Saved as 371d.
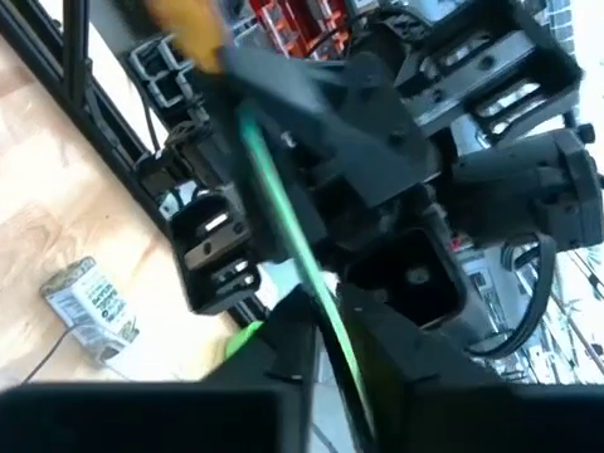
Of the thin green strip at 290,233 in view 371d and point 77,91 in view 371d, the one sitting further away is point 77,91 in view 371d.
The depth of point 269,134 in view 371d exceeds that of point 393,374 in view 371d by 5.8cm.
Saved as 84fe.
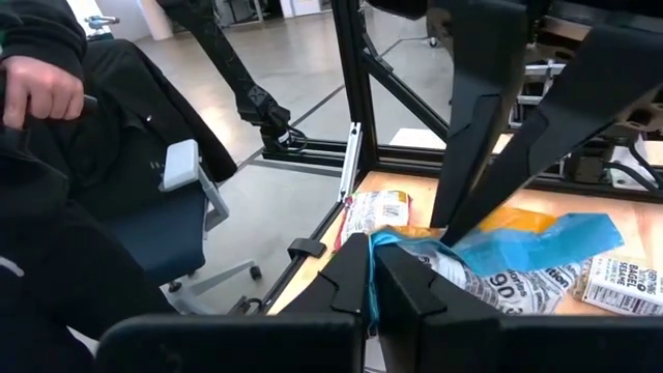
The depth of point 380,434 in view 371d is 8.1cm.
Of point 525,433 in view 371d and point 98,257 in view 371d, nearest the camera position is point 525,433 in view 371d.
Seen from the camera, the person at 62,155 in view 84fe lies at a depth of 110.0cm.
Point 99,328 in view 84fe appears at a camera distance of 80.8cm.
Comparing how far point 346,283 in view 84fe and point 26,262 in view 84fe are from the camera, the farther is point 26,262 in view 84fe.
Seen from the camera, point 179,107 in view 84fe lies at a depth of 118.1cm.
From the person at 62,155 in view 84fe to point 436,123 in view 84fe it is 120.6cm.
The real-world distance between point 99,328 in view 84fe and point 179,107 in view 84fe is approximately 73.5cm.
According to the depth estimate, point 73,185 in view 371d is 45.9cm from the camera.
